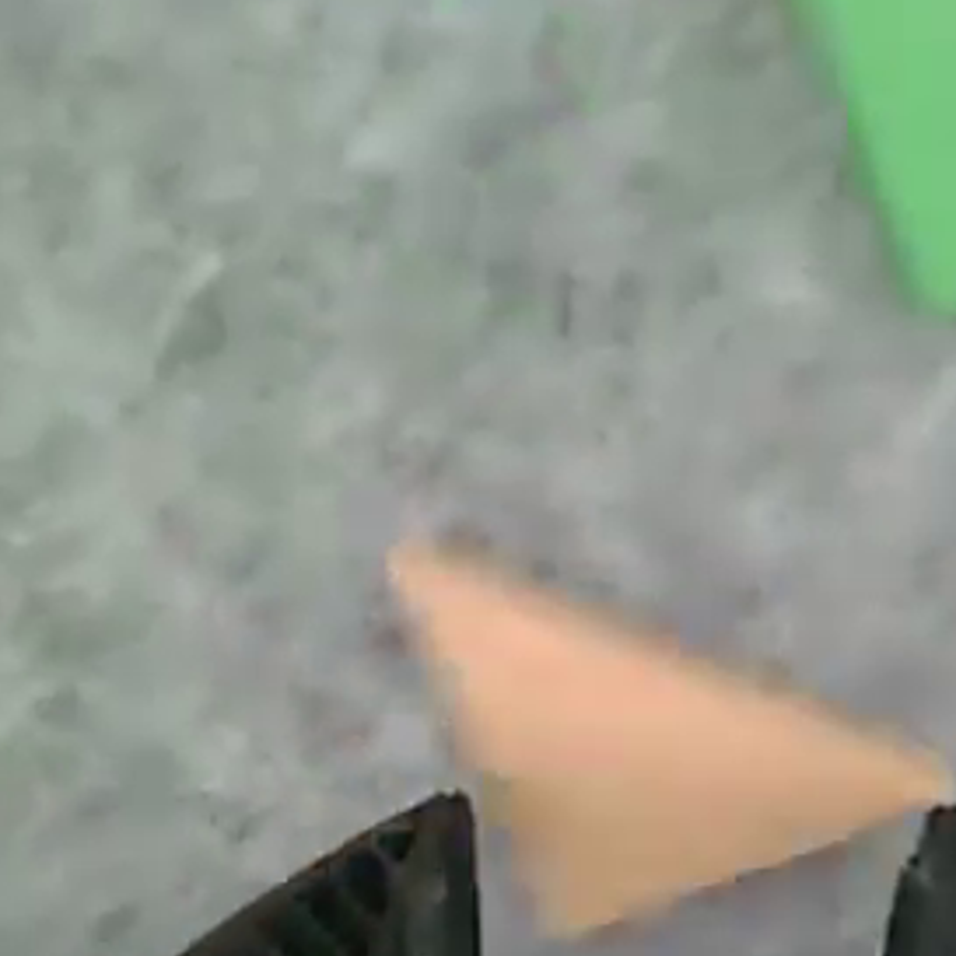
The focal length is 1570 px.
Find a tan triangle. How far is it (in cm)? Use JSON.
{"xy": [649, 775], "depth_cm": 12.2}
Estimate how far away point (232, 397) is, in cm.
11.8
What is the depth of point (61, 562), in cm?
12.3
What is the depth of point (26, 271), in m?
0.114
